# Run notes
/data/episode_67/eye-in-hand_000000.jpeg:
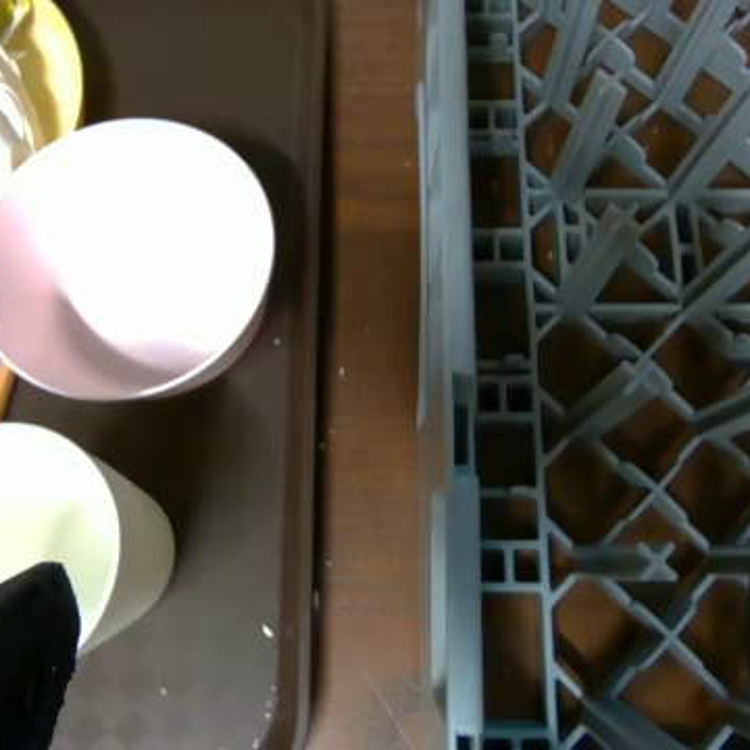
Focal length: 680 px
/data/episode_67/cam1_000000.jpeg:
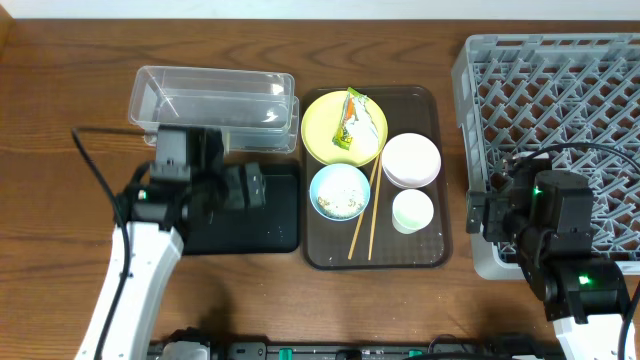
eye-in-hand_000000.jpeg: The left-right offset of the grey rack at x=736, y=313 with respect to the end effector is 14.3 cm right.
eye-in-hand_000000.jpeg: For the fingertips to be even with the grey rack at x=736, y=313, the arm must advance 19.9 cm.
